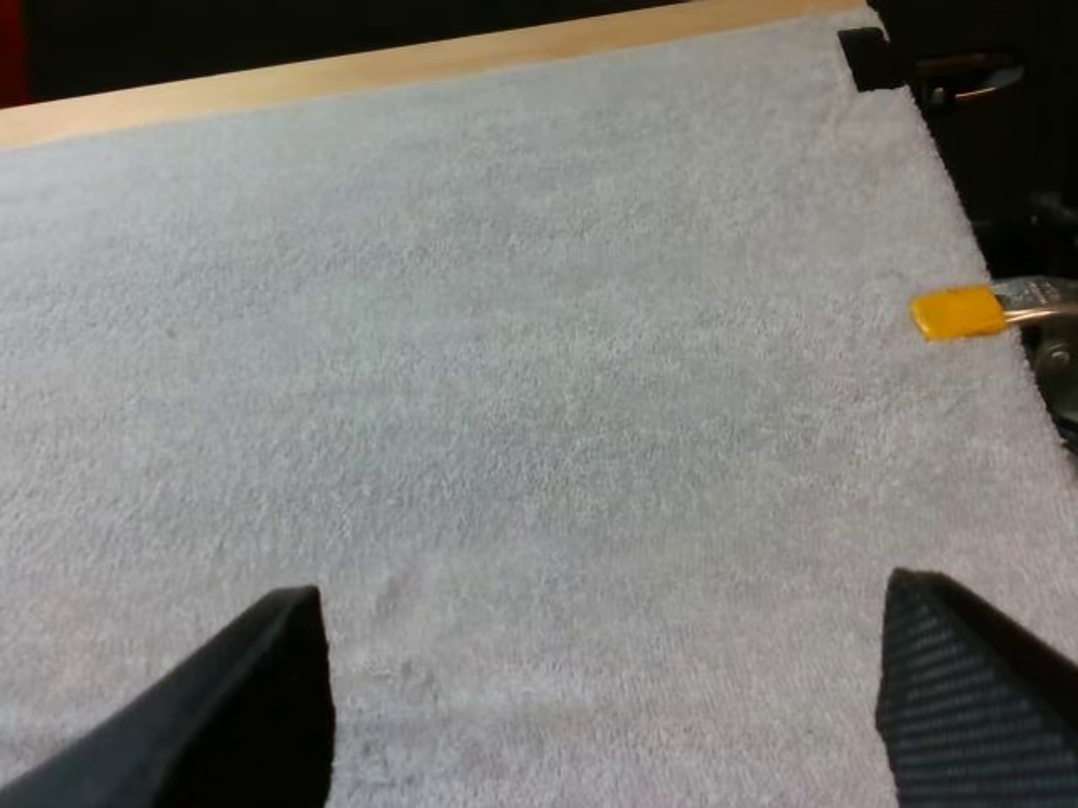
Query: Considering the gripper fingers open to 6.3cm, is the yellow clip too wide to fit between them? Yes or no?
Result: No.
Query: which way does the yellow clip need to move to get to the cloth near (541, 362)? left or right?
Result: left
